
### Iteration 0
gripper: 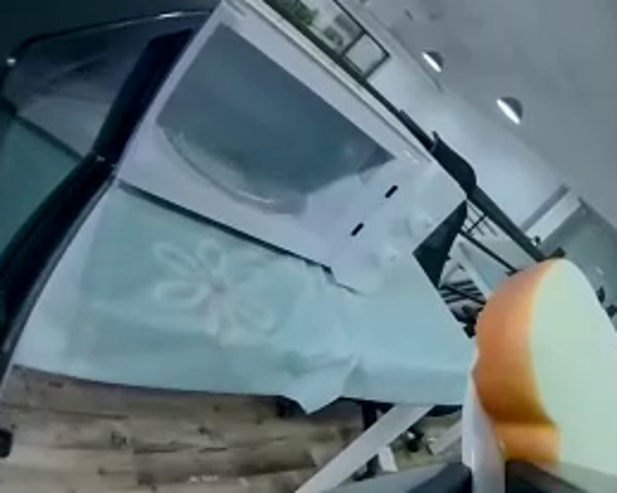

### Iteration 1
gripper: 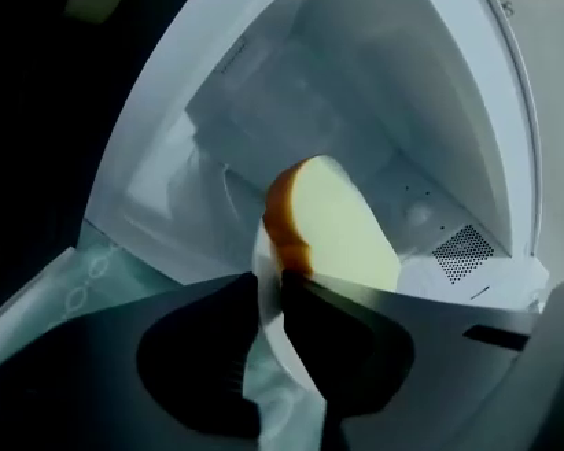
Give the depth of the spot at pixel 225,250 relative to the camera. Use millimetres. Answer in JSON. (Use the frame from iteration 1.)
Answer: {"value_mm": 153}
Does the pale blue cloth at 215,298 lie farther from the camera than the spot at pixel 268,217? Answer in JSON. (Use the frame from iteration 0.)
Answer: {"value": false}
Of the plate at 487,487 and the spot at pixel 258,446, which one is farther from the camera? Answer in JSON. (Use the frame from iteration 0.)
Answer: {"value": "spot at pixel 258,446"}
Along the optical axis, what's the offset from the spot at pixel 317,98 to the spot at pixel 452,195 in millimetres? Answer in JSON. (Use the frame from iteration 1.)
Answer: {"value_mm": -51}
